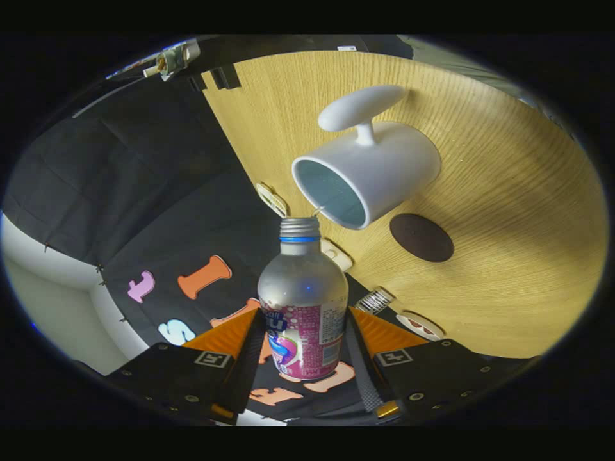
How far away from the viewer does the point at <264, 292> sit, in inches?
About 4.7 inches
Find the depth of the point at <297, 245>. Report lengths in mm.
About 123 millimeters
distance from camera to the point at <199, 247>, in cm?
About 75.8 centimeters
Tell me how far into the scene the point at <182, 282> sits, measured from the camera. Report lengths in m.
About 0.715 meters
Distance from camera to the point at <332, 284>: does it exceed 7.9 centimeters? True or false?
True
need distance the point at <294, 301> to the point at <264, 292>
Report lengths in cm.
About 2.1 centimeters
